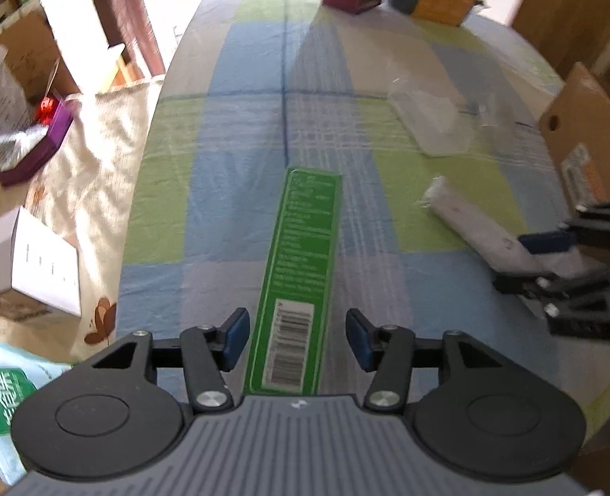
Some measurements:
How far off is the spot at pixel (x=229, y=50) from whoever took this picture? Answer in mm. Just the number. 283
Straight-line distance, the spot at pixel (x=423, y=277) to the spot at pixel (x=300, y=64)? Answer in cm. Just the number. 25
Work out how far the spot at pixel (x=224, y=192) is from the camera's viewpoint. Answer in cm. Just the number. 21
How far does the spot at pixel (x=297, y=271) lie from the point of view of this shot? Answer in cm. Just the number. 12
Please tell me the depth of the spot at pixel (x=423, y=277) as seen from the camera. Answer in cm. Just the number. 19
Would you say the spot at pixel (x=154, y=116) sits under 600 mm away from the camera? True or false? true
